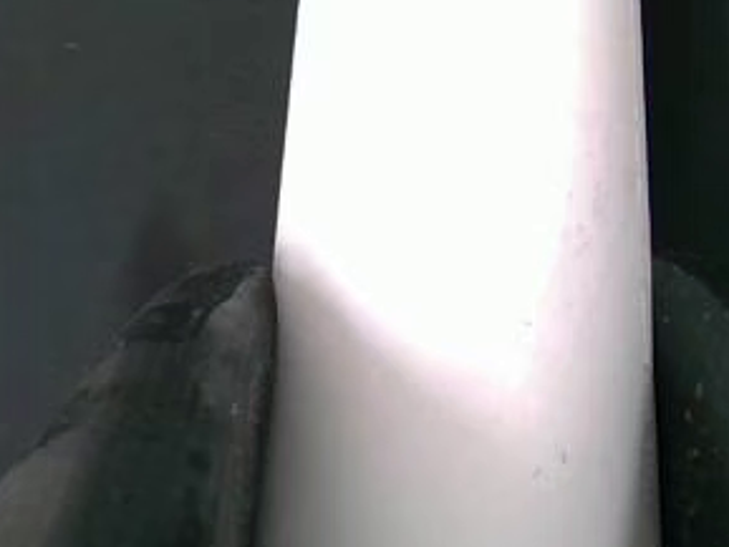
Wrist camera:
The depth of the leg at pixel <460, 197> is 8.5 cm.
The spot at <518, 354> is at a depth of 8.1 cm.
The camera sees the spot at <581, 205> at a depth of 8.4 cm.
In camera coordinates, the spot at <505, 374> has a depth of 8.0 cm.
The spot at <49, 114> and the leg at pixel <460, 197> are 9.7 cm apart.
The 3D distance between the spot at <394, 139> and the spot at <301, 255> comes to 1.4 cm.
The distance from the camera to the spot at <301, 255> is 9.3 cm.
The depth of the spot at <394, 139> is 8.9 cm.
